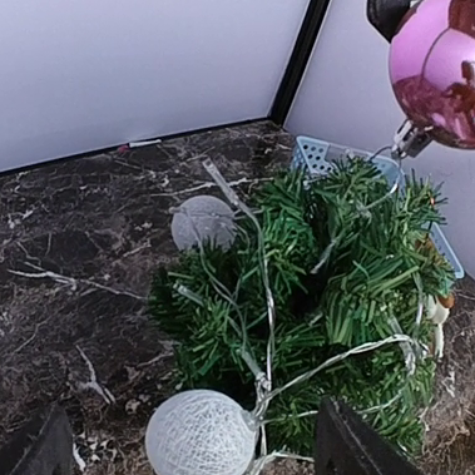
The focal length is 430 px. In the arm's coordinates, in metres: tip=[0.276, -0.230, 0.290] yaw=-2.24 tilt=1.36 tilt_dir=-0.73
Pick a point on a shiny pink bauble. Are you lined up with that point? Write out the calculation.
Shiny pink bauble: pixel (463, 75)
Spot straight below the gripper: below the picture
Error right in the picture ≈ 0.050 m
Error up in the picture ≈ 0.048 m
Picture right, in the arm's axes = (cos(yaw), sin(yaw)) = (cos(-2.24), sin(-2.24)) = (-0.620, -0.784)
Picture up, in the arm's axes = (-sin(yaw), cos(yaw)) = (0.784, -0.620)
Move = error right × picture right + error up × picture up = 0.050 × (-0.620, -0.784) + 0.048 × (0.784, -0.620) = (0.007, -0.069) m
Goal = tip + move = (0.276, -0.230) + (0.007, -0.069) = (0.283, -0.299) m
Distance to move = √(0.007² + (-0.069)²) = 0.069 m
Lined up (within 0.02 m)? 0.069 ≥ 0.02, so no
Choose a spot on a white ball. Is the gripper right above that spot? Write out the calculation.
White ball: pixel (201, 436)
Spot straight below the gripper: below the picture
Error right in the picture ≈ 0.023 m
Error up in the picture ≈ 0.029 m
Picture right, in the arm's axes = (cos(yaw), sin(yaw)) = (cos(-2.24), sin(-2.24)) = (-0.620, -0.784)
Picture up, in the arm's axes = (-sin(yaw), cos(yaw)) = (0.784, -0.620)
Move = error right × picture right + error up × picture up = 0.023 × (-0.620, -0.784) + 0.029 × (0.784, -0.620) = (0.008, -0.036) m
Goal = tip + move = (0.276, -0.230) + (0.008, -0.036) = (0.284, -0.266) m
Distance to move = √(0.008² + (-0.036)²) = 0.037 m
Lined up (within 0.02 m)? 0.037 ≥ 0.02, so no
